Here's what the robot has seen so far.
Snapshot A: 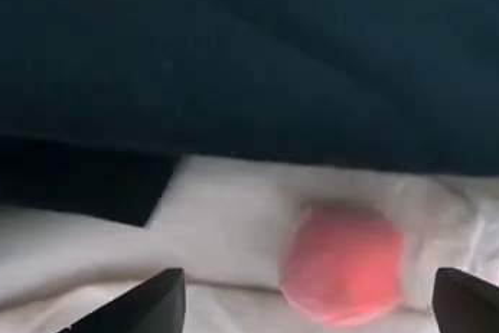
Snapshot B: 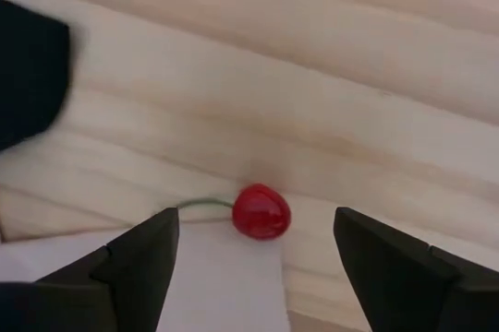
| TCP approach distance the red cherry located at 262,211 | 2 centimetres |
